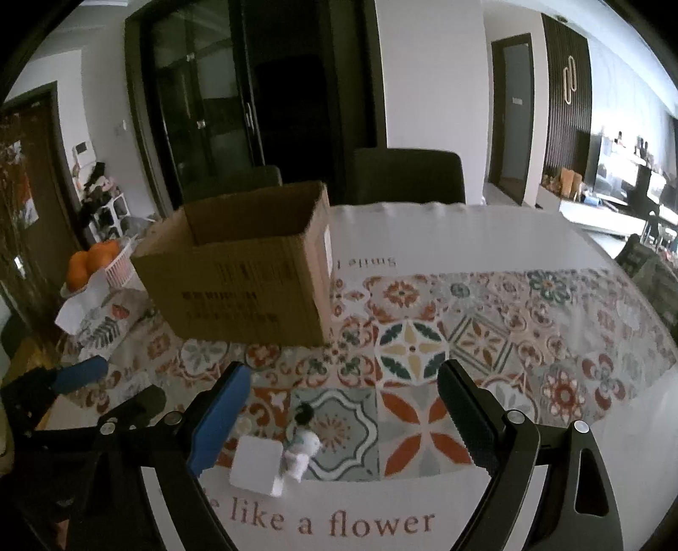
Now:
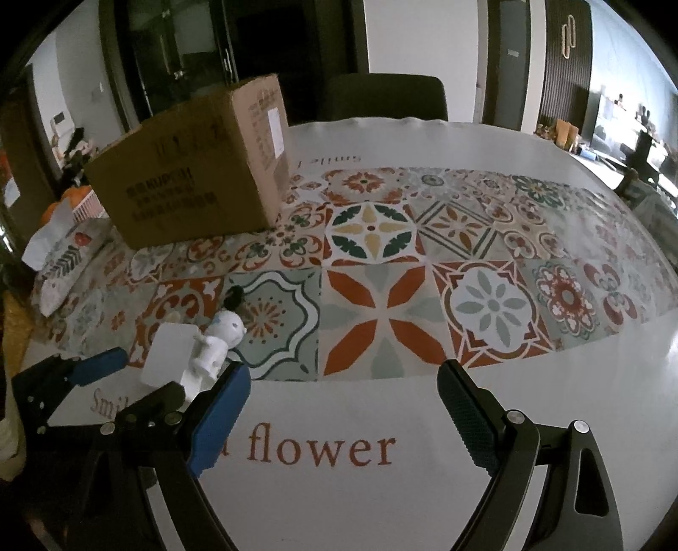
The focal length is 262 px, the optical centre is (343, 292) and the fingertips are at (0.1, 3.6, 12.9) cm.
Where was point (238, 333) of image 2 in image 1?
[317, 448]
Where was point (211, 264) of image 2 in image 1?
[273, 375]
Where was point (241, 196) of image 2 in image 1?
[303, 320]
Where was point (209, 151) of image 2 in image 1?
[277, 284]
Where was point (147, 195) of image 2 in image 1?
[204, 302]
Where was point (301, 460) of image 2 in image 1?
[370, 533]
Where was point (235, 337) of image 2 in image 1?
[315, 452]
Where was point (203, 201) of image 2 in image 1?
[264, 318]
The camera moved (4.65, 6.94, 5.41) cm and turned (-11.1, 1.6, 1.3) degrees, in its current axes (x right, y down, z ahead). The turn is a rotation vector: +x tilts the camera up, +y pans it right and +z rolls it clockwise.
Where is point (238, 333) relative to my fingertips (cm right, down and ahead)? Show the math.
Match in image 1: (317, 448)
Lens distortion: large, but it has little effect on this depth
Corrected for the turn = (317, 448) rotated by (11.1, -1.6, -1.3) degrees = (315, 387)
Shift in x = 315 - 238 = 77 px
Pixels from centre = 315 - 343 = -28 px
Depth = (focal length * move right - pixels from centre * move ahead) / shift = (262 * 4.65 - (-28) * 5.41) / 77 = (1218.3 - (-151.48)) / 77 = 1369.78 / 77 = 17.8 cm
Right of the camera ≈ -7.6 cm
Down from the camera ≈ 3.0 cm
From the fingertips = (right, down, depth) - fingertips = (-7.6, 3.0, 17.8) - (0.1, 3.6, 12.9) = (-7.7, -0.6, 4.9) cm
Between the fingers? no
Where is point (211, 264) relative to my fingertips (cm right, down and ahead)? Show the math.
Match in image 1: (273, 375)
Lens distortion: too large to triangulate
Depth ≈ 24.0 cm
Right of the camera ≈ -13.3 cm
Down from the camera ≈ -2.8 cm
From the fingertips = (right, down, depth) - fingertips = (-13.3, -2.8, 24.0) - (0.1, 3.6, 12.9) = (-13.4, -6.4, 11.1) cm
Between the fingers? no
